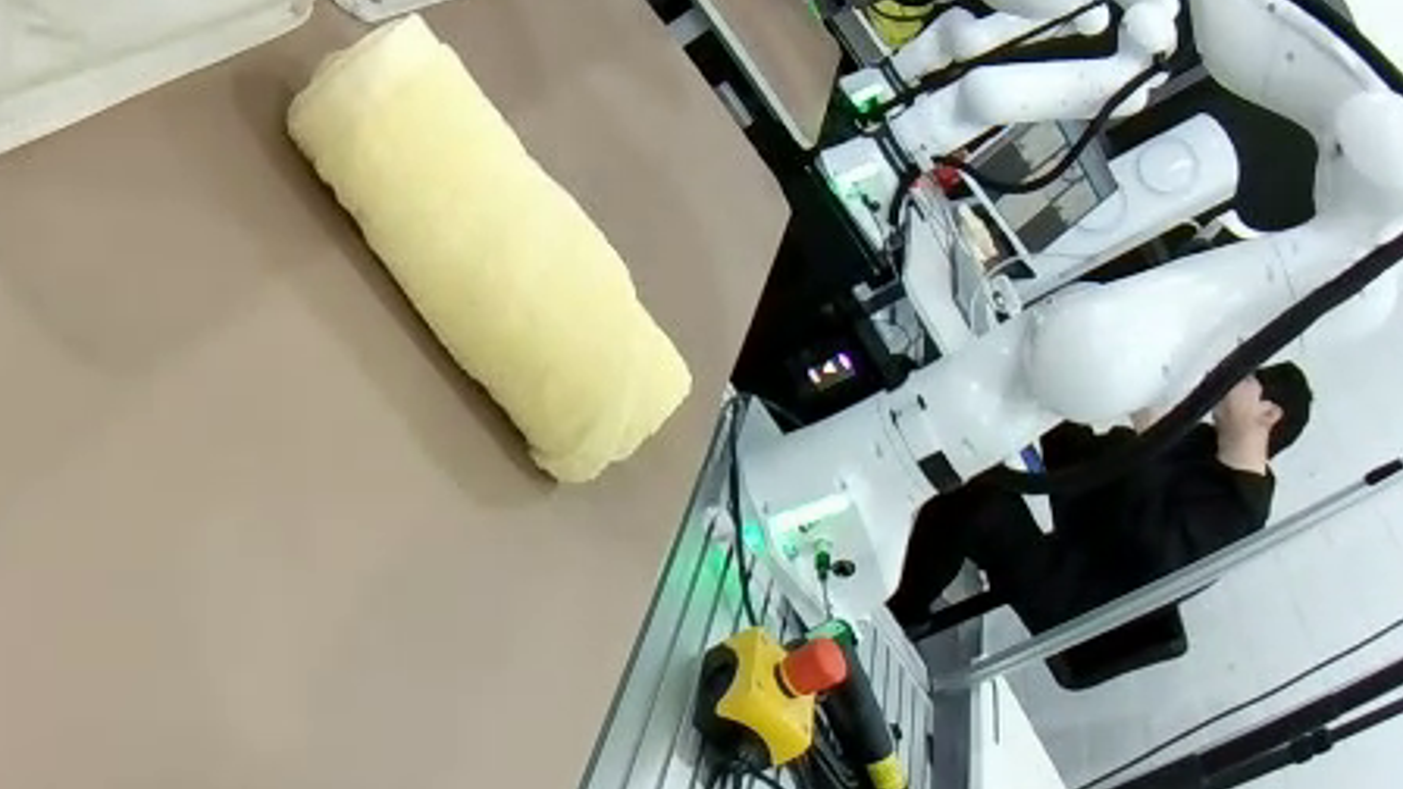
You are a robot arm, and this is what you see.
Q: Roughly how long would you say the yellow towel is?
A) 8.3in B) 4.0in C) 35.6in D) 17.2in
A: A
Q: Measure the width of the yellow towel from the image.
A) 3.2in B) 2.1in
A: A
Q: I need the actual distance from the yellow towel at pixel (486, 245) to the yellow emergency-stop box at pixel (762, 693), not the on-screen one.
A) 17.8in B) 69.6in C) 44.2in D) 28.1in
A: A
